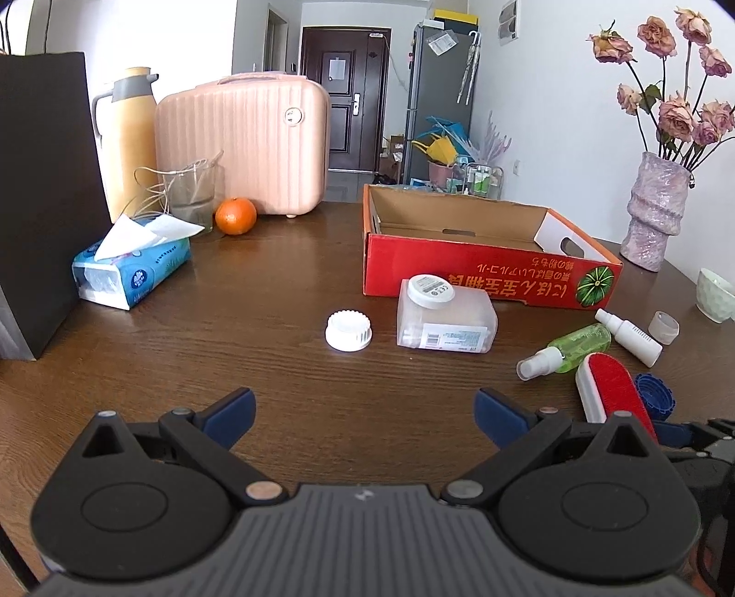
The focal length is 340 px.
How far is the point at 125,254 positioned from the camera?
0.306 meters

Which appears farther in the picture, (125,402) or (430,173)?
(430,173)

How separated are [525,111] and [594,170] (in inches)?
32.01

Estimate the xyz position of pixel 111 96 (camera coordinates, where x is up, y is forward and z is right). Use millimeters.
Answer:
(415, 441, -505)

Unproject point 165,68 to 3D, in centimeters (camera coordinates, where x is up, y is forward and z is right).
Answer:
(196.9, 196.4, -166.4)

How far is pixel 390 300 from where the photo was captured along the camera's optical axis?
366 mm

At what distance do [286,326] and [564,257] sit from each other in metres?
0.306

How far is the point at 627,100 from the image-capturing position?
44.8cm

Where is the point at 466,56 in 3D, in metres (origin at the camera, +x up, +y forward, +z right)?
(2.172, 2.316, 0.869)

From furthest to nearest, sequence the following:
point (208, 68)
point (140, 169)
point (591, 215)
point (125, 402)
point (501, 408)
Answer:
point (208, 68)
point (591, 215)
point (140, 169)
point (125, 402)
point (501, 408)

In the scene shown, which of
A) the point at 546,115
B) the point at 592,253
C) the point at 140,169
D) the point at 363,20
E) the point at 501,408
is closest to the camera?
the point at 501,408

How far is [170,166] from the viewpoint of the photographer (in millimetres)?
486

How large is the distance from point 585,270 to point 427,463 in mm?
299

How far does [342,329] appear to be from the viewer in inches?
11.44

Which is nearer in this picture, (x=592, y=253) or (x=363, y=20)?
(x=592, y=253)

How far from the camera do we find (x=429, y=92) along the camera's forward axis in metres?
2.556

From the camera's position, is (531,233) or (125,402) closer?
(125,402)

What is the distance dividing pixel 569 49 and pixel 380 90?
351.8 cm

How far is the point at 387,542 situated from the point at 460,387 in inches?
9.05

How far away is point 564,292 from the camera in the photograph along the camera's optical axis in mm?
364

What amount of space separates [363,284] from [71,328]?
13.60 inches

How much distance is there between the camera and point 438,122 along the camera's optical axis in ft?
8.093

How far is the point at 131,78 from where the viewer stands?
42.0cm
